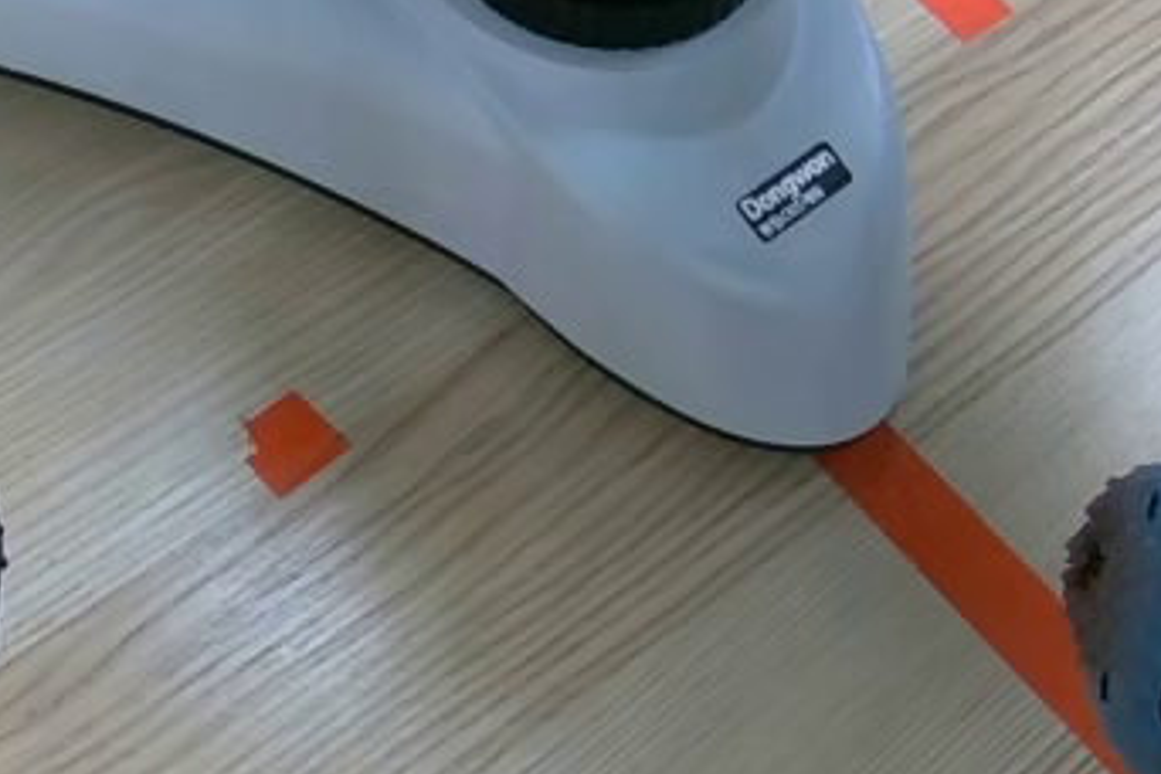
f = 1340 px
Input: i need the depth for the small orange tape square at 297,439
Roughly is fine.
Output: About 29 centimetres.
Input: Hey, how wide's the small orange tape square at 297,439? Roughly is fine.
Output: 2 centimetres, roughly.
